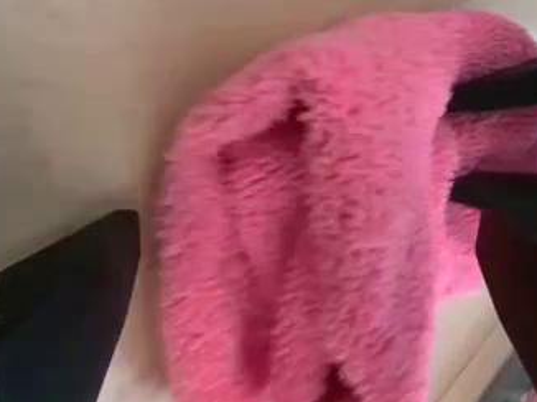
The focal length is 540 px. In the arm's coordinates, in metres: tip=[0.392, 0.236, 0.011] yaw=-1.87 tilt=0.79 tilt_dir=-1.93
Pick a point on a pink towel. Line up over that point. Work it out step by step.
Pink towel: at (303, 219)
Spot straight below the gripper: (319, 230)
Gap right in the image ≈ 0.001 m
Gap up in the image ≈ -0.001 m
Image right, in the arm's axes = (cos(yaw), sin(yaw)) = (cos(-1.87), sin(-1.87)) = (-0.295, -0.956)
Image up, in the arm's axes = (-sin(yaw), cos(yaw)) = (0.956, -0.295)
Move = gap right * image right + gap up * image up = 0.001 * (-0.295, -0.956) + (-0.001) * (0.956, -0.295) = (-0.001, -0.001) m
Goal = tip + move = (0.392, 0.236) + (-0.001, -0.001) = (0.391, 0.235) m
Distance to move = sqrt((-0.001)^2 + (-0.001)^2) = 0.001 m
Lined up before the move (within 0.02 m)? 0.001 < 0.02, so yes
